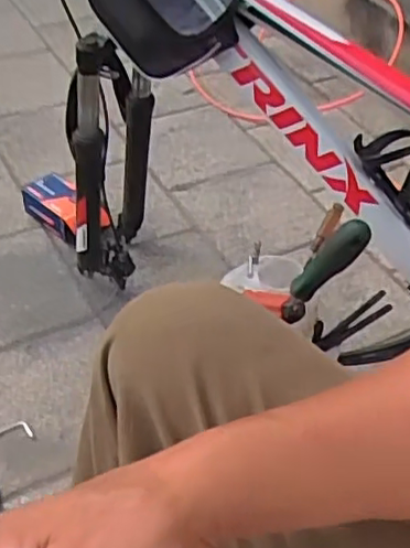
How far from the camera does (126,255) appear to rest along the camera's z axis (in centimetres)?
111.1

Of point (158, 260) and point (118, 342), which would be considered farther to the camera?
point (158, 260)

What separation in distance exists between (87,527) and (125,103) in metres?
0.826

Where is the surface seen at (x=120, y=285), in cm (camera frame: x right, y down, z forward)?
(-13.5, 1.8, 112.5)

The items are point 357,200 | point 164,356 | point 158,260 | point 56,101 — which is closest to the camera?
point 164,356

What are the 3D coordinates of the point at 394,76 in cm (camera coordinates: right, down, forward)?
(20.9, -21.7, 80.1)

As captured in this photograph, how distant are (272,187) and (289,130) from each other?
439 millimetres

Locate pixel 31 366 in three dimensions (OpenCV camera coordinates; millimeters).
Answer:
(-253, 135, 1018)

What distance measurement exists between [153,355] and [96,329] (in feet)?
2.164

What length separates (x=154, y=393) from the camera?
414 mm

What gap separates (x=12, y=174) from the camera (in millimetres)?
1341

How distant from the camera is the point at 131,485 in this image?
301mm

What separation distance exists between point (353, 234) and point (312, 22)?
307 mm

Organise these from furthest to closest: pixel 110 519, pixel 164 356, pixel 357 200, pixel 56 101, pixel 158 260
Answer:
pixel 56 101 → pixel 158 260 → pixel 357 200 → pixel 164 356 → pixel 110 519

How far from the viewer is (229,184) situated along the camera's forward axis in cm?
135.1

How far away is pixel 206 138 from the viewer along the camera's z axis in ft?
4.838

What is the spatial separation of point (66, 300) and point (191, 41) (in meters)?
0.482

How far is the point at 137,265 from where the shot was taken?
1163mm

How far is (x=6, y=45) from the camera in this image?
1.678 metres

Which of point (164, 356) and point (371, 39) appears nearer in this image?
point (164, 356)

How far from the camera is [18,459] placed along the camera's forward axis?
921mm

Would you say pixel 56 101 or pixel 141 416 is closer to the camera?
pixel 141 416

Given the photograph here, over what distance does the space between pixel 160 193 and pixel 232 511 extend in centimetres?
107.9
